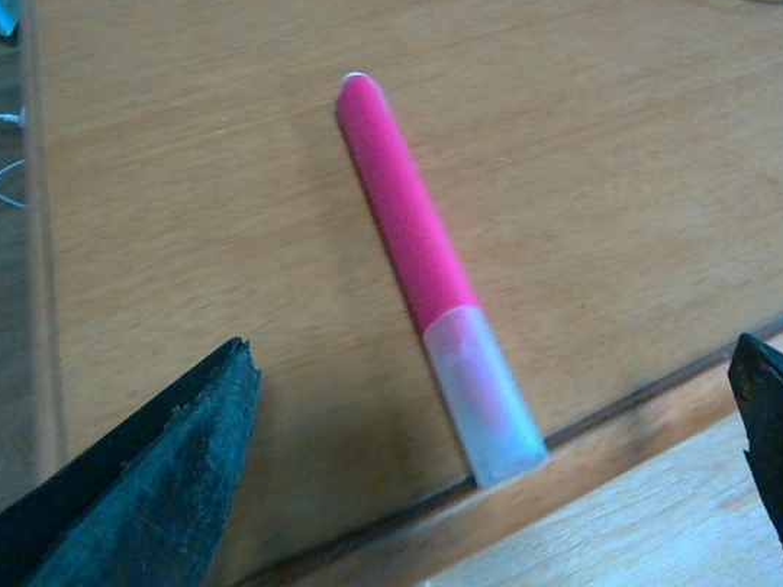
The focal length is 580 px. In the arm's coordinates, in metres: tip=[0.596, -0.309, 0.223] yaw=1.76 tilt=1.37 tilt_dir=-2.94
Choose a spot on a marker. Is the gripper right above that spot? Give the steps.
Marker: at (496, 473)
Where the gripper would land: (475, 437)
Error right in the picture ≈ 0.004 m
Error up in the picture ≈ -0.006 m
Picture right, in the arm's axes = (cos(yaw), sin(yaw)) = (cos(1.76), sin(1.76)) = (-0.188, 0.982)
Picture up, in the arm's axes = (-sin(yaw), cos(yaw)) = (-0.982, -0.188)
Move = error right * picture right + error up * picture up = 0.004 * (-0.188, 0.982) + (-0.006) * (-0.982, -0.188) = (0.005, 0.005) m
Goal = tip + move = (0.596, -0.309) + (0.005, 0.005) = (0.601, -0.304) m
Distance to move = sqrt(0.005^2 + 0.005^2) = 0.007 m
Lined up (within 0.02 m)? 0.007 < 0.02, so yes
